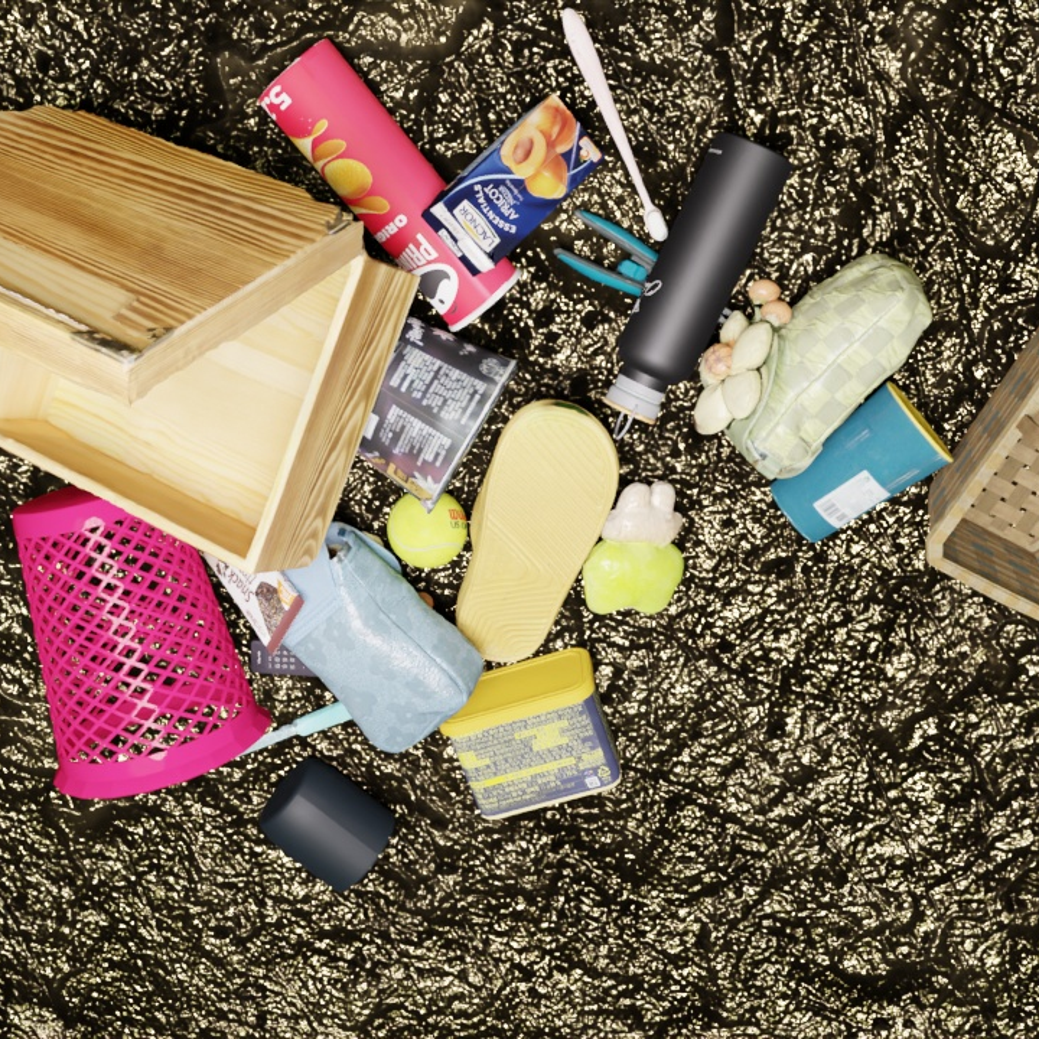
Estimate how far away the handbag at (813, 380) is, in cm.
97.8
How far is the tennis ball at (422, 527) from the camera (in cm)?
108.0
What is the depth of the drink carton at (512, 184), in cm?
95.6
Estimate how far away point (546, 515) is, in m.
1.032
